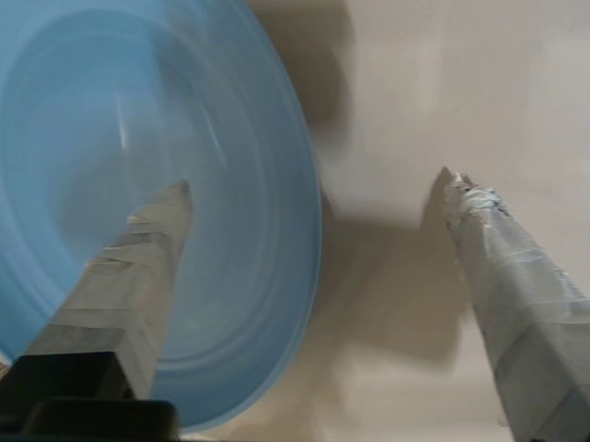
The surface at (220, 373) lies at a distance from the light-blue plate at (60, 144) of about 12.1 cm.
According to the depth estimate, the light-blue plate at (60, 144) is 18.5 cm from the camera.
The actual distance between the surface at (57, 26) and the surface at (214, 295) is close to 12.2 cm.
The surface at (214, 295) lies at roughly 17.5 cm from the camera.
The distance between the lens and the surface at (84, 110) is 17.7 cm.
